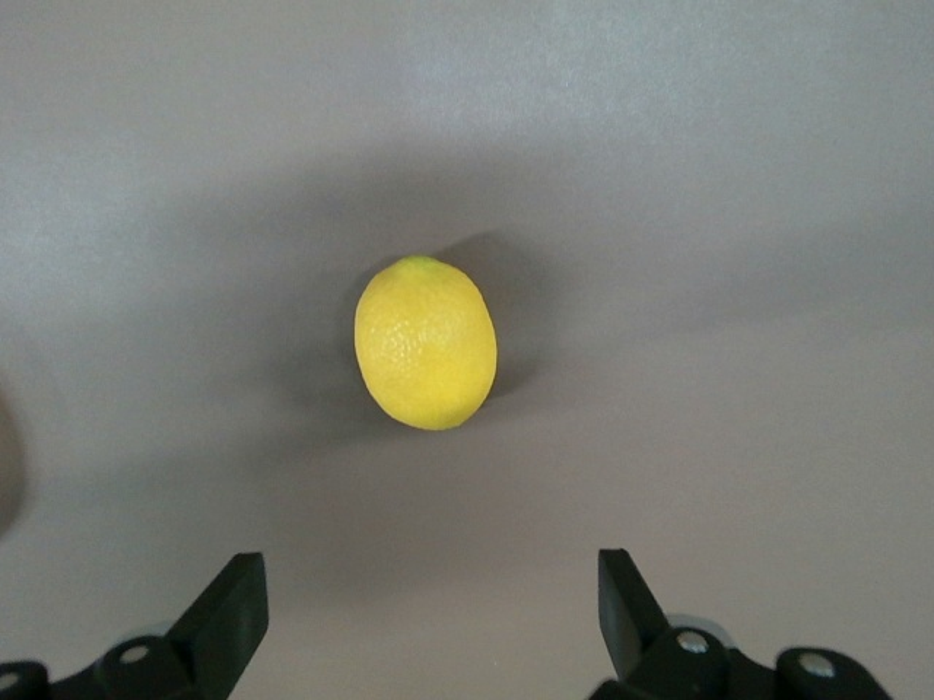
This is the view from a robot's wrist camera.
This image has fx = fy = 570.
I need the width of the lemon.

about 6.3 centimeters

Range to the lemon?

about 23.9 centimeters

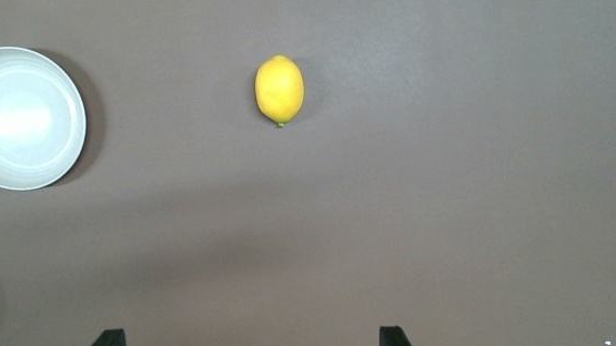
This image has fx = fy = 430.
Range to the plate at pixel (x=14, y=111)?

about 60.7 centimeters

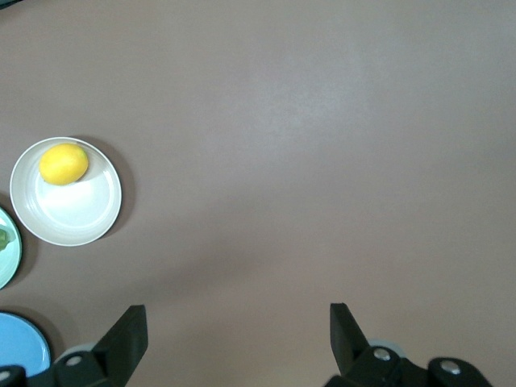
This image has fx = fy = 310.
Range to the lemon at pixel (x=63, y=164)?

about 52.7 centimeters

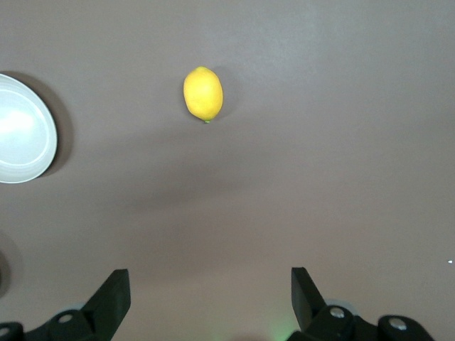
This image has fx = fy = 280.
Range to the lemon?

about 43.7 centimeters

